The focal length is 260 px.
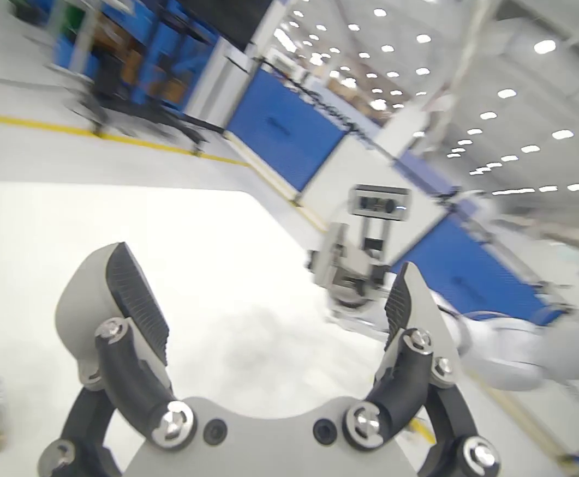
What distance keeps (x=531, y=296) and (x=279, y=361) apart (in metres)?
3.219

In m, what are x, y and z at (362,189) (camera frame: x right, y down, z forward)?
(0.088, -0.059, 0.322)

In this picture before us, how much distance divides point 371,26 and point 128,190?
5.713 metres

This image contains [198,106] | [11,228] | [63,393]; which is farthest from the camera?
[198,106]

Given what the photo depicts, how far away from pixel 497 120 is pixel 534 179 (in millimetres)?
1513

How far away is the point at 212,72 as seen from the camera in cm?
284.9

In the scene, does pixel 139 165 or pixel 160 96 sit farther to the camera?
pixel 160 96

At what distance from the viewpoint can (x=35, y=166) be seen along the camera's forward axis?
3.997 ft

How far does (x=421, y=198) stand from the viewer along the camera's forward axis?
2.817 metres

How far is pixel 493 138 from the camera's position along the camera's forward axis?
5.193 m

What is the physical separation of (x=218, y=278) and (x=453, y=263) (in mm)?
3004

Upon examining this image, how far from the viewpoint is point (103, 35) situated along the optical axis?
220.8 cm

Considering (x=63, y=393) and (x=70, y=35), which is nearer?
(x=63, y=393)

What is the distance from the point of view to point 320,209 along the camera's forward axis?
3.365 metres

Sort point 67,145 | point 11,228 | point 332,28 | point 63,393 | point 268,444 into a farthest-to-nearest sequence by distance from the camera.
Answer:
point 332,28
point 67,145
point 11,228
point 63,393
point 268,444

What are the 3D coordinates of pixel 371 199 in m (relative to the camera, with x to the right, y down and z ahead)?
(0.098, -0.046, 0.320)

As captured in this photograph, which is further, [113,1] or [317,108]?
[317,108]

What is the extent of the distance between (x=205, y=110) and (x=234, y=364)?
11.284ft

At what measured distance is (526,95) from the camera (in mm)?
4069

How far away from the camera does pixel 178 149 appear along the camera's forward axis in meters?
2.438

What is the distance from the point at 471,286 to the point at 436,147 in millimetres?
4013

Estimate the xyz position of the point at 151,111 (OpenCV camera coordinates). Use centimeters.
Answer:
(-124.2, -115.1, 230.8)

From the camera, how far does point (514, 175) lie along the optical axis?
5.320m
